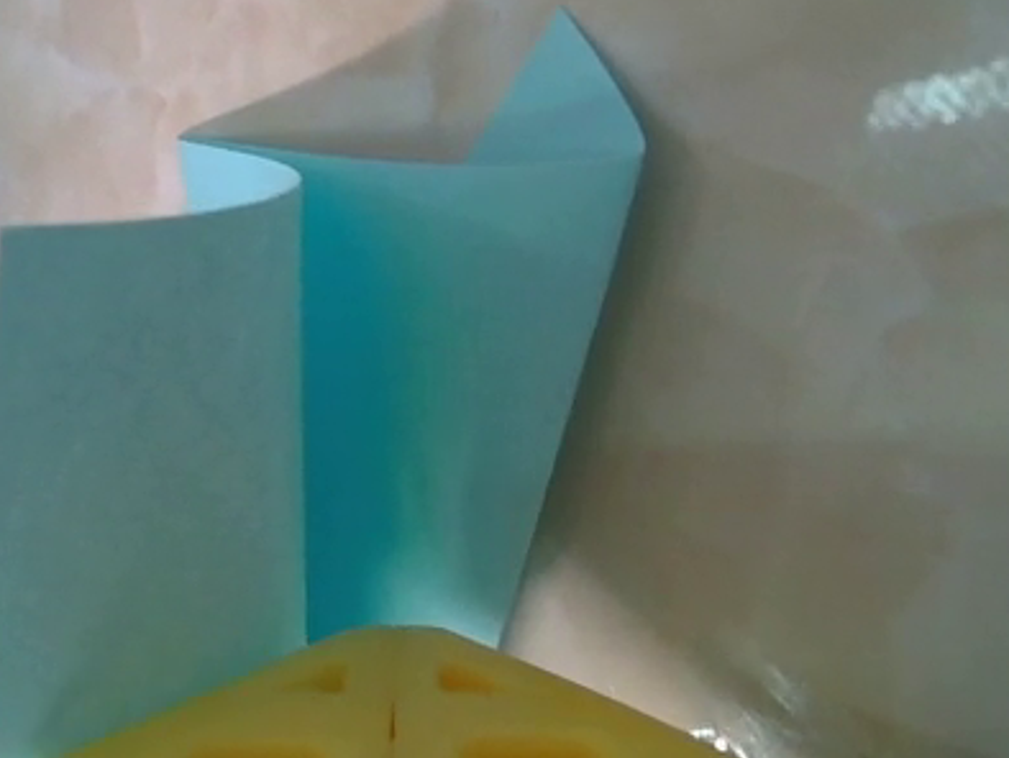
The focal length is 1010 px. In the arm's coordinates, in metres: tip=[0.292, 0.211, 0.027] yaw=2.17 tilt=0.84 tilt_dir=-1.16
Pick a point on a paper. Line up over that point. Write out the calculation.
Paper: at (183, 516)
Where the gripper would land: (512, 609)
Offset right in the picture ≈ -0.004 m
Offset up in the picture ≈ 0.022 m
Picture right, in the arm's axes = (cos(yaw), sin(yaw)) = (cos(2.17), sin(2.17)) = (-0.564, 0.826)
Picture up, in the arm's axes = (-sin(yaw), cos(yaw)) = (-0.826, -0.564)
Move = offset right · picture right + offset up · picture up = -0.004 · (-0.564, 0.826) + 0.022 · (-0.826, -0.564) = (-0.016, -0.016) m
Goal = tip + move = (0.292, 0.211) + (-0.016, -0.016) = (0.276, 0.195) m
Distance to move = √((-0.016)² + (-0.016)²) = 0.023 m
Lined up to begin with (within 0.02 m)? 0.023 ≥ 0.02, so no
